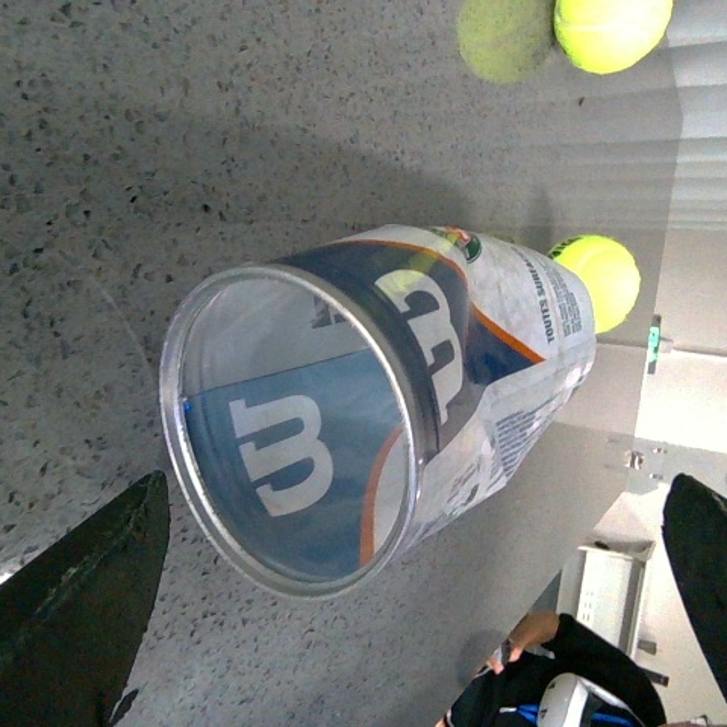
Teleop check — nudging the hand 44 cm forward, would it still be short of the ball located at (595, 258)?
nope
Which direction and how far sideways to align the fingertips with the ball located at (595, 258)? No need to be exact.
right: 15 cm
